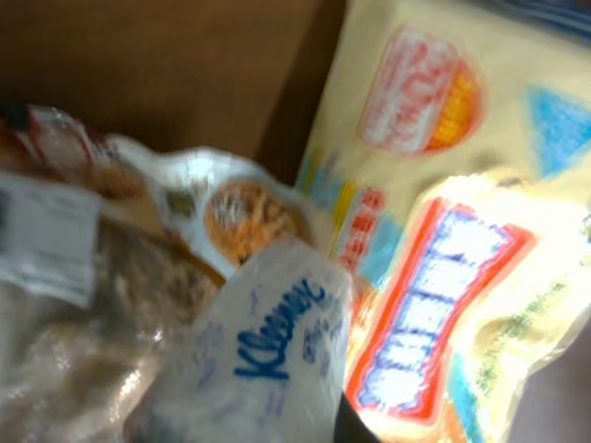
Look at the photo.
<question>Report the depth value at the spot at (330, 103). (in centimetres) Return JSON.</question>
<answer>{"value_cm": 14.6}</answer>
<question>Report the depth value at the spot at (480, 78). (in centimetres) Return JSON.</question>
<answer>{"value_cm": 13.8}</answer>
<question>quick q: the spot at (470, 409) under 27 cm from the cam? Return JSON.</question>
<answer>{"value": true}</answer>
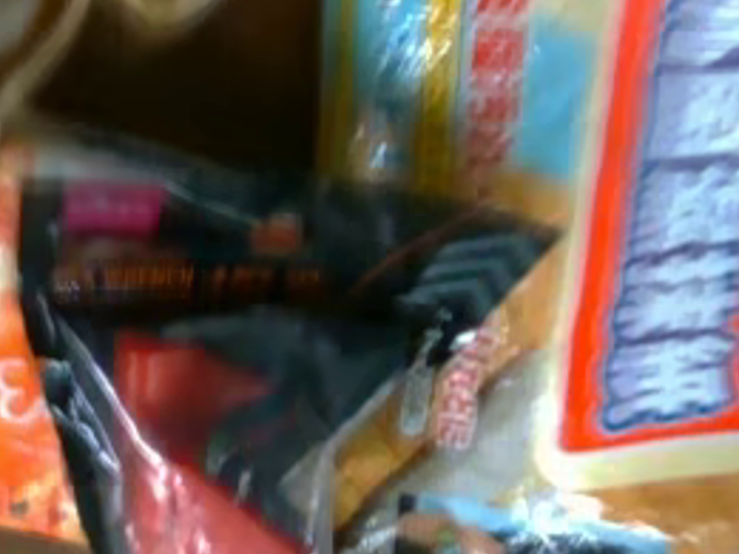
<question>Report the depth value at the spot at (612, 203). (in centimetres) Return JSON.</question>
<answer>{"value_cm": 15.6}</answer>
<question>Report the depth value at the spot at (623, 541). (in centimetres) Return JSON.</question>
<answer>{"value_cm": 17.9}</answer>
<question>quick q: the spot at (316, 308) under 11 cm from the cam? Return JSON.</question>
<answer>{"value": false}</answer>
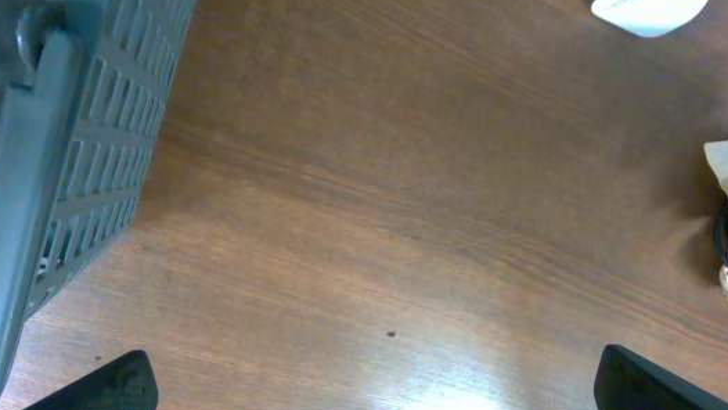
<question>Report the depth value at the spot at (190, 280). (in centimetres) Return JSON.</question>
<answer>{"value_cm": 41.5}</answer>
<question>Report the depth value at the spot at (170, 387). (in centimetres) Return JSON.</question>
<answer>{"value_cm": 41.8}</answer>
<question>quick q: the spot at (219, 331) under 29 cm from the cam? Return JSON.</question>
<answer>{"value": false}</answer>
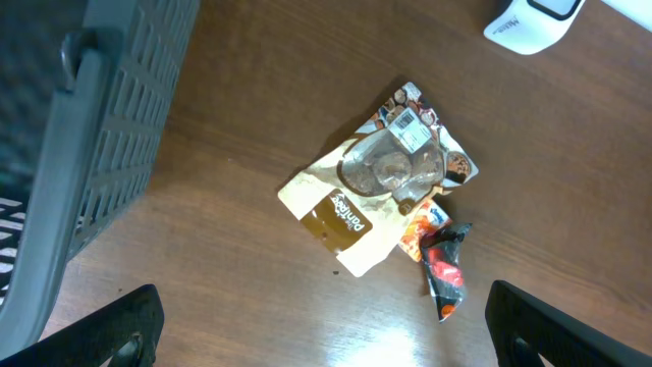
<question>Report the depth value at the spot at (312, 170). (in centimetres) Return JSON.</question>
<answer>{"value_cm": 42.7}</answer>
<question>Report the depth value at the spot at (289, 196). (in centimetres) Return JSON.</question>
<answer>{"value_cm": 42.4}</answer>
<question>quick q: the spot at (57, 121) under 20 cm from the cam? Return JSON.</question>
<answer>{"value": true}</answer>
